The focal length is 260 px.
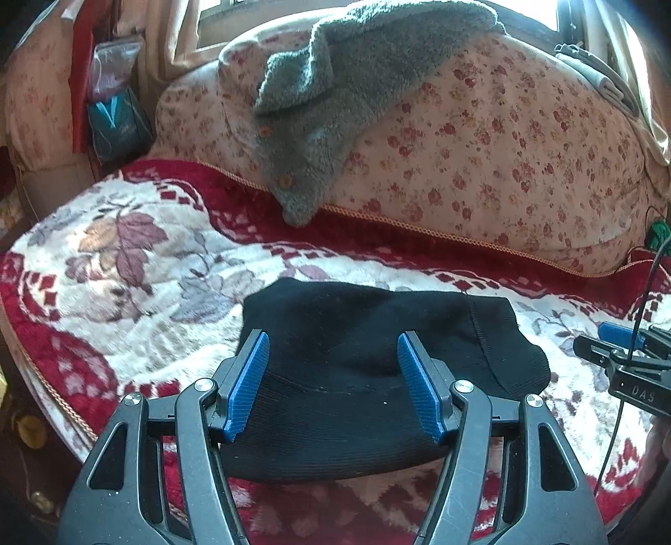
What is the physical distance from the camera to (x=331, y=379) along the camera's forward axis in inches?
6.27

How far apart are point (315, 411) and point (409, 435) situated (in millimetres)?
56

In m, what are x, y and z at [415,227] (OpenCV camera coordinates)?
(0.147, -0.083, 0.436)

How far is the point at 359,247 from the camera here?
1.423 ft

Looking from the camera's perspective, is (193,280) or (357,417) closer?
(357,417)

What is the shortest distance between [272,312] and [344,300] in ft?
0.183

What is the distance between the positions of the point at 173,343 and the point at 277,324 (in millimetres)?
158

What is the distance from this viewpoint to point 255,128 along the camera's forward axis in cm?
45.3

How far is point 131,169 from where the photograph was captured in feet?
1.421

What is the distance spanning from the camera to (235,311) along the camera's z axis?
282 millimetres

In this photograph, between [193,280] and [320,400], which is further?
[193,280]

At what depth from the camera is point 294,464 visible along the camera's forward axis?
10.2 centimetres

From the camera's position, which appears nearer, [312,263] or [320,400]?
[320,400]

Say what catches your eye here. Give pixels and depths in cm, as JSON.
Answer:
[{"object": "large flowered cushion", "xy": [503, 146], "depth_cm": 37.8}, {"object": "black pants", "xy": [357, 348], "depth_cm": 17.8}, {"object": "flowered blanket", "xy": [126, 260], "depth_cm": 27.7}, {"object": "grey fleece garment", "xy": [335, 84], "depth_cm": 38.8}]

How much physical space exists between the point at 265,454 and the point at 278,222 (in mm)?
402

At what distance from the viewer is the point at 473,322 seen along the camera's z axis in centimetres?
18.8

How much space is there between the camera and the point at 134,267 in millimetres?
283

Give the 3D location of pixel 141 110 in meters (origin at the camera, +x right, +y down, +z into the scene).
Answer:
(-0.653, -0.560, 0.561)
